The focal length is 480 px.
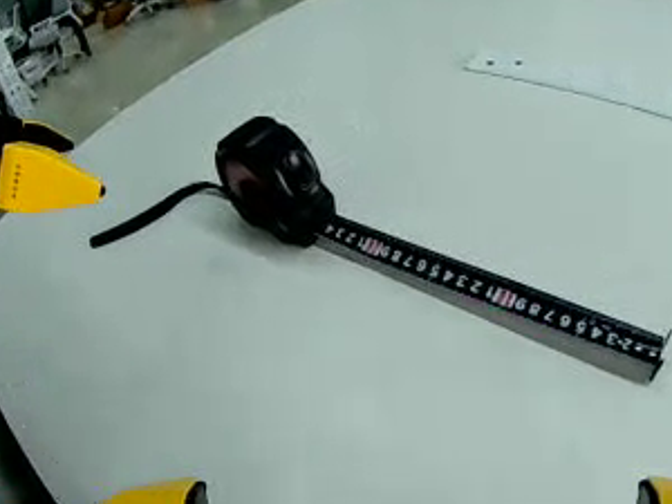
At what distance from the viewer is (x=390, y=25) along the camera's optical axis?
0.653 meters

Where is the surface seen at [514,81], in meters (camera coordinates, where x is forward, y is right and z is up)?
(0.472, 0.189, 0.190)

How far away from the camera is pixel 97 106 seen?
2.814 m

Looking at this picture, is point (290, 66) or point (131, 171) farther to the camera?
point (290, 66)

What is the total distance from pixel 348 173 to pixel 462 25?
1.210ft

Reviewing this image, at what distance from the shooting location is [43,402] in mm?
310

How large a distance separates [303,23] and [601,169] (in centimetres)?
57.6

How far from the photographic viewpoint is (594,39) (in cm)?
53.2

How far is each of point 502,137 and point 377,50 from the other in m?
0.271

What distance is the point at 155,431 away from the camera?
0.274 metres

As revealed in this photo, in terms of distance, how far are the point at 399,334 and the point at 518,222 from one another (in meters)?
0.125

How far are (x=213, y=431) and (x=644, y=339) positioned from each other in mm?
258

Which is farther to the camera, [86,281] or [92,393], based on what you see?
[86,281]

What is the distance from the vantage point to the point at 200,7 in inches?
158.13

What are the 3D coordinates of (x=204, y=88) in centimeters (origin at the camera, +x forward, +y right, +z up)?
(62.4, -19.1, 22.7)

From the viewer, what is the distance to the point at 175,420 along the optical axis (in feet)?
0.907

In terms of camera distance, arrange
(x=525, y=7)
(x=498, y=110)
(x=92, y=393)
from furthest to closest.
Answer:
1. (x=525, y=7)
2. (x=498, y=110)
3. (x=92, y=393)

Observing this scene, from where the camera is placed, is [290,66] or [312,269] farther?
[290,66]

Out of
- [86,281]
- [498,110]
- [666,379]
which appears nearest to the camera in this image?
[666,379]

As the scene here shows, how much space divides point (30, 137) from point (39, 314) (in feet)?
0.635

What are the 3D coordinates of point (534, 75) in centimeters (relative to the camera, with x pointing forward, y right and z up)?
(47.6, 21.7, 20.4)

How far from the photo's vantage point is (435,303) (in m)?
0.294

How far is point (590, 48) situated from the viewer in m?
0.514
